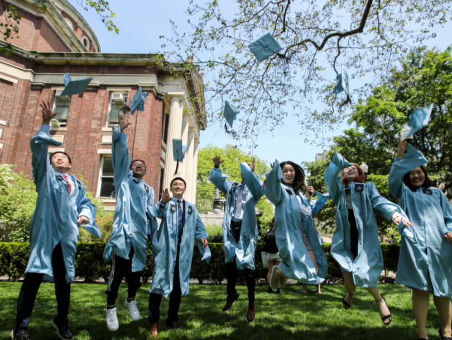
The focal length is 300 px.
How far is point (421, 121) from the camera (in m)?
3.430
